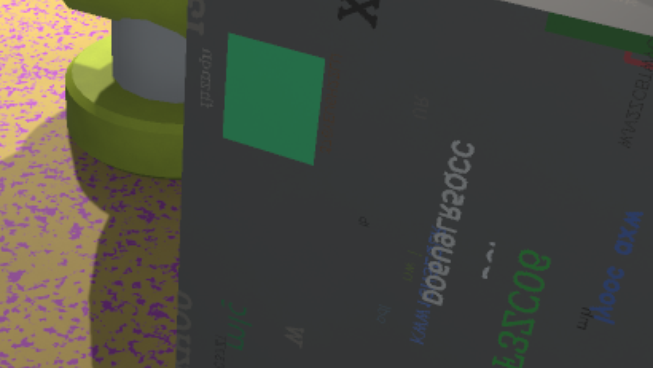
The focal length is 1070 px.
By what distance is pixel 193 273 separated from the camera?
0.346 m

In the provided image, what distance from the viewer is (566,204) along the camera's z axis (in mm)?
281

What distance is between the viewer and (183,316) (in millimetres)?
357

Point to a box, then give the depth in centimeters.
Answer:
(470, 223), 29.5 centimeters

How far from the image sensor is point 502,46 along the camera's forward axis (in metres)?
0.267

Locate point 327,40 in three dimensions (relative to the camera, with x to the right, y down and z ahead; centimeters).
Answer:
(0.0, -3.8, 28.5)

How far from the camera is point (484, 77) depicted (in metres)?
0.273

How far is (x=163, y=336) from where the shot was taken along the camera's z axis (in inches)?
18.49

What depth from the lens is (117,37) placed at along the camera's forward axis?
57.2 cm

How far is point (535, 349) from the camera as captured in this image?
1.008ft

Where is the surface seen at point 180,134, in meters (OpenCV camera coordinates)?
(-0.076, -0.026, 0.554)
